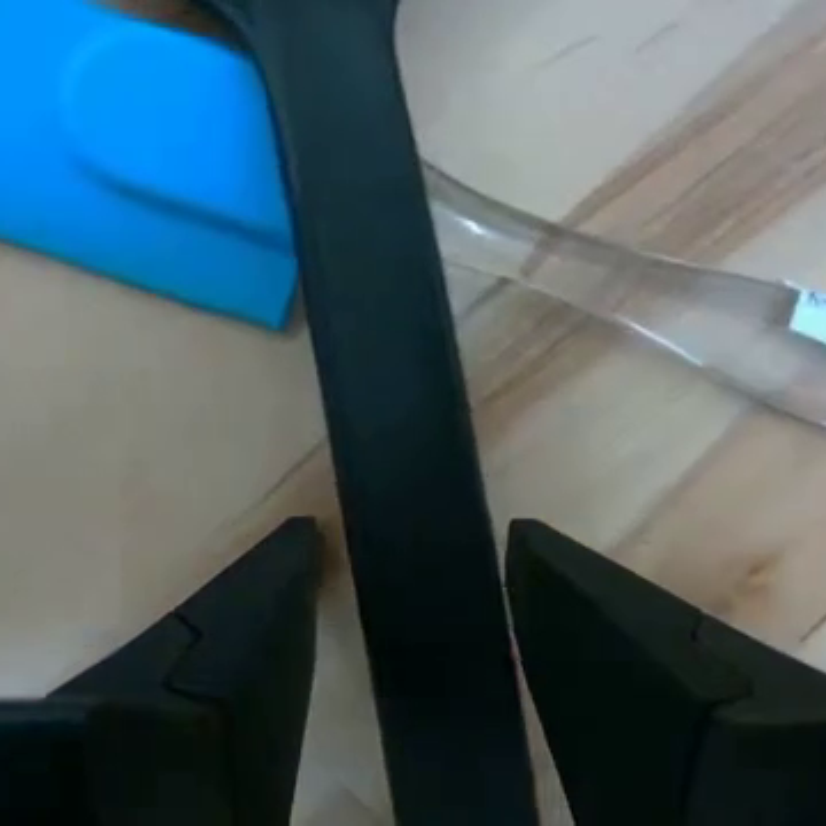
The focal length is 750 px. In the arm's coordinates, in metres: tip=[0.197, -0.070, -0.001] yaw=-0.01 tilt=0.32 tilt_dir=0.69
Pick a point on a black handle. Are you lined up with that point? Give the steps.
Black handle: at (375, 365)
Where the gripper would land: (414, 549)
Error right in the picture ≈ -0.009 m
Error up in the picture ≈ 0.028 m
Picture right, in the arm's axes = (cos(yaw), sin(yaw)) = (cos(-0.01), sin(-0.01)) = (1.000, -0.010)
Picture up, in the arm's axes = (-sin(yaw), cos(yaw)) = (0.010, 1.000)
Move = error right × picture right + error up × picture up = -0.009 × (1.000, -0.010) + 0.028 × (0.010, 1.000) = (-0.009, 0.028) m
Target = tip + move = (0.197, -0.070) + (-0.009, 0.028) = (0.188, -0.042) m
Length of the move = √((-0.009)² + 0.028²) = 0.029 m
Lined up (within 0.02 m)? 0.029 ≥ 0.02, so no
